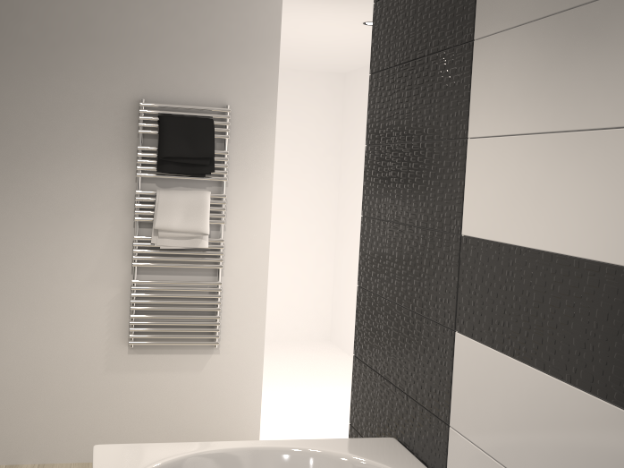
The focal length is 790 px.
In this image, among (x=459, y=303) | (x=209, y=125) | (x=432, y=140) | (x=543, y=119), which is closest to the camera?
(x=543, y=119)

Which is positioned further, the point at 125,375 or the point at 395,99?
the point at 125,375

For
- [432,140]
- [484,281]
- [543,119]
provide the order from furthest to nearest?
[432,140], [484,281], [543,119]

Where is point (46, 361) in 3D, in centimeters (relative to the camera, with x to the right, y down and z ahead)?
(-136, 66, 403)

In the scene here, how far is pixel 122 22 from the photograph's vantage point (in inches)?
157

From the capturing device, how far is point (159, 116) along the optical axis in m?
4.02

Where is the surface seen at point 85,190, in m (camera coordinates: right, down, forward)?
(-1.16, -0.22, 4.01)

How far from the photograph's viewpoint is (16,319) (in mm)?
3975

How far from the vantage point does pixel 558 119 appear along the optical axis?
6.08 ft

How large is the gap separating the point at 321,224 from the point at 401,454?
4.96 m

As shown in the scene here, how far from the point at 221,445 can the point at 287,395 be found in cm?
314

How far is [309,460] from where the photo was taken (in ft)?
8.42

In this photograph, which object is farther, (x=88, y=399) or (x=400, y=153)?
(x=88, y=399)

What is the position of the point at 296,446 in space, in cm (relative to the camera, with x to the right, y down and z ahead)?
(-5, 69, 259)

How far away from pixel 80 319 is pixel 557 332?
2840 millimetres

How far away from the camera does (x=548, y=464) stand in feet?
6.10

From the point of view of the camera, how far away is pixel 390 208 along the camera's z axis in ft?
9.42

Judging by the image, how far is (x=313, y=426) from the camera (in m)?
4.99

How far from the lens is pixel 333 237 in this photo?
7.52m

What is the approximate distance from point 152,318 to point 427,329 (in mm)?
1993

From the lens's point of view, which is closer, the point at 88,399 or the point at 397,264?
the point at 397,264

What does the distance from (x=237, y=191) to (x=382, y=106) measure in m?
1.42

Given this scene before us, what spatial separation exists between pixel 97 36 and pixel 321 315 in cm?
419
